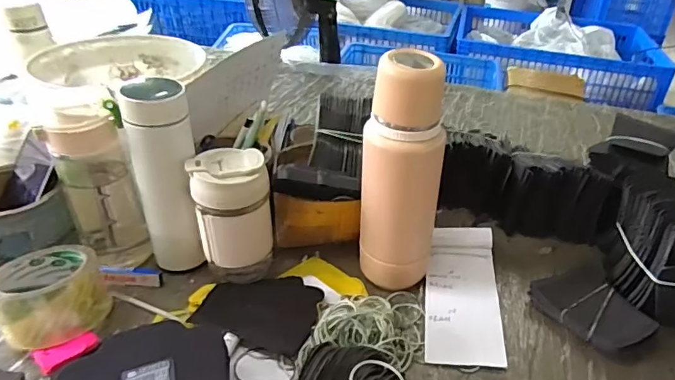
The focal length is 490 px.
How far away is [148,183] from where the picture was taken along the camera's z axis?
1.897ft

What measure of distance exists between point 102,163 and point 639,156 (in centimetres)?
69.2

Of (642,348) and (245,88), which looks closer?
(642,348)

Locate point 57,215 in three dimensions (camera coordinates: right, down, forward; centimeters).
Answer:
(-31.5, 3.0, 62.1)

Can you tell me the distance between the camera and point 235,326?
0.540 meters

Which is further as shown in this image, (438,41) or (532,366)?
(438,41)

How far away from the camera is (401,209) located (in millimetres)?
543

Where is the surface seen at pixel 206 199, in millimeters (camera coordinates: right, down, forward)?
(-136, 10, 555)

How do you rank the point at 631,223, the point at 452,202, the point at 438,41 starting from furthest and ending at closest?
the point at 438,41, the point at 452,202, the point at 631,223

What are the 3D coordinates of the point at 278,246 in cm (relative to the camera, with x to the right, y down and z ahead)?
(-7.5, 7.6, 67.2)

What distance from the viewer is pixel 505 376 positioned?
499 mm

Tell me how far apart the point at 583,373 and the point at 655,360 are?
97 mm

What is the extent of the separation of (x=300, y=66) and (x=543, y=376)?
0.943 metres

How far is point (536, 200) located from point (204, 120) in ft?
1.587

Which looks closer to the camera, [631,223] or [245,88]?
[631,223]

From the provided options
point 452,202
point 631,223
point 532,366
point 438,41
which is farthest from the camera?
point 438,41

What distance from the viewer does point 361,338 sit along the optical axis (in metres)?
0.510

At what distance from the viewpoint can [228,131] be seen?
2.652 ft

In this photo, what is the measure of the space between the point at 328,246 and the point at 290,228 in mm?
59

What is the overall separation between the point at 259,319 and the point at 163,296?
0.134 m

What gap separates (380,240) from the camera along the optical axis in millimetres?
566

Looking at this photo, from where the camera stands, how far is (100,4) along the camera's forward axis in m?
1.356

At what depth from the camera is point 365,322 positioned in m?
0.517
